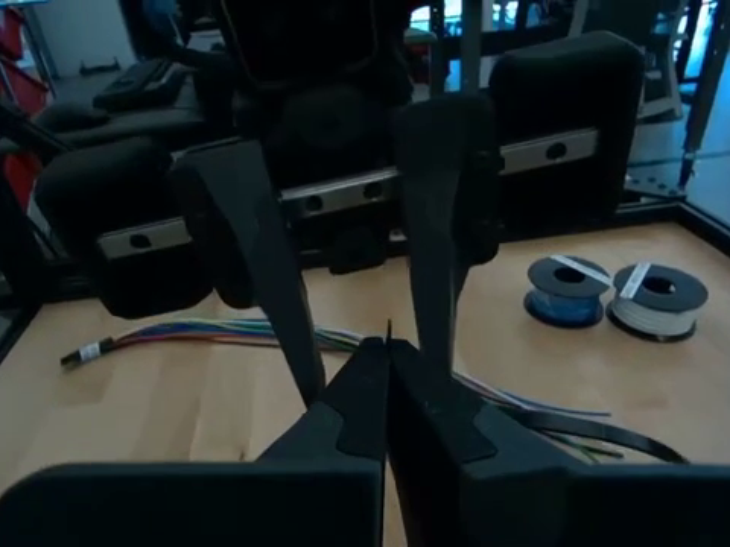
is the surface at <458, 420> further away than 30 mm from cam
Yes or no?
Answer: Yes.
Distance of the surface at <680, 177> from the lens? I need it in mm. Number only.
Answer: 2504
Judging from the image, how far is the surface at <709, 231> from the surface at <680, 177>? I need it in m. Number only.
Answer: 2.359
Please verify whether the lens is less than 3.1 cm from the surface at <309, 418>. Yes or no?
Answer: No.
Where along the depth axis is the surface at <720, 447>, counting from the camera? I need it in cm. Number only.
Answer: 32.7
